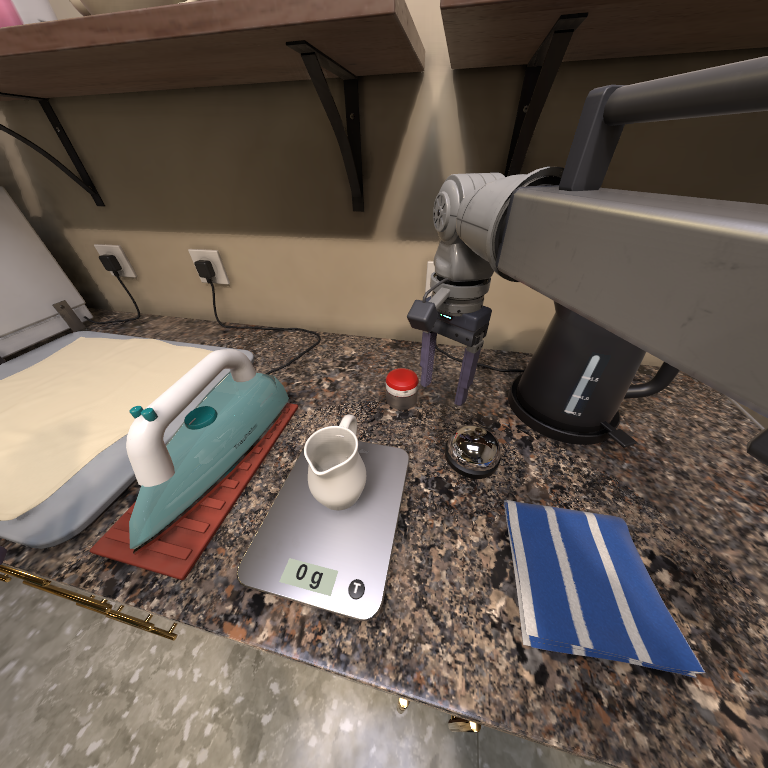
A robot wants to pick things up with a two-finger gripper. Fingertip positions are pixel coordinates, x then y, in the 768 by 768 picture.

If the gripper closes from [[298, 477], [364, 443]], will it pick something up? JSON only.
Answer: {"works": true}

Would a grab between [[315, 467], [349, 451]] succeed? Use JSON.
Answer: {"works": false, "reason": "too_narrow"}

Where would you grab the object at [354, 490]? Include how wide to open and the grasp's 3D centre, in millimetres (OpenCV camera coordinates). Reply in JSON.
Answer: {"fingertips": [[299, 471], [367, 453]], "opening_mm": 84, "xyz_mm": [-60, 96, 345]}

